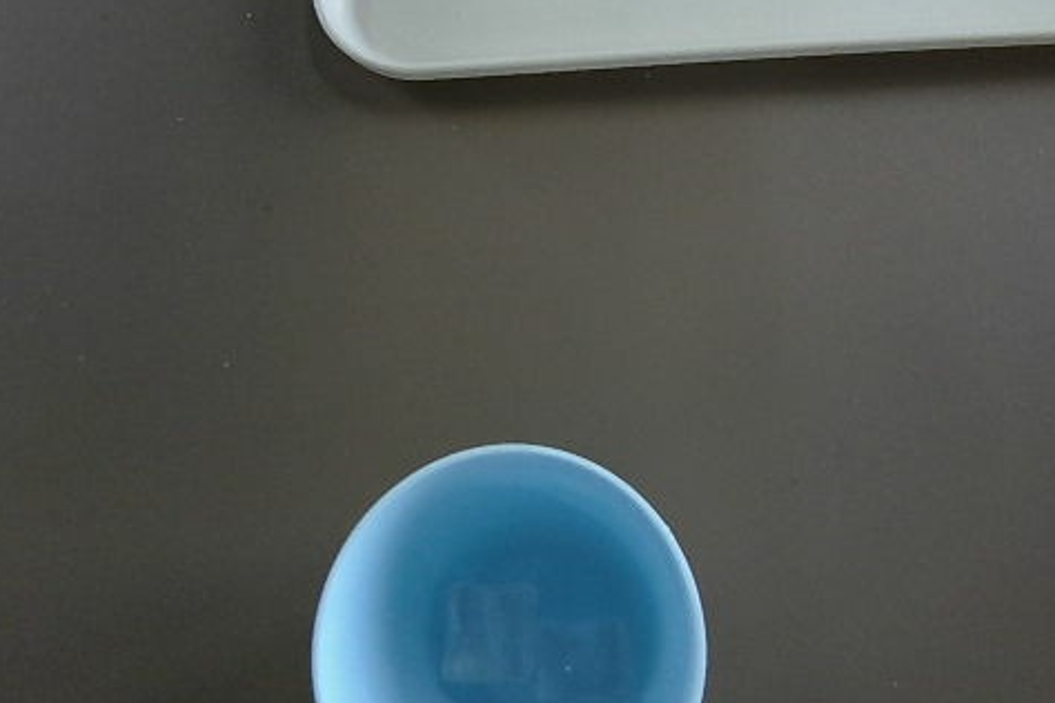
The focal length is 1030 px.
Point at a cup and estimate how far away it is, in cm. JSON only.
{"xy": [510, 606], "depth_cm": 27.1}
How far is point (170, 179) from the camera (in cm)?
32.5
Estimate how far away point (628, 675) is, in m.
0.261
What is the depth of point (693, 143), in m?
0.317
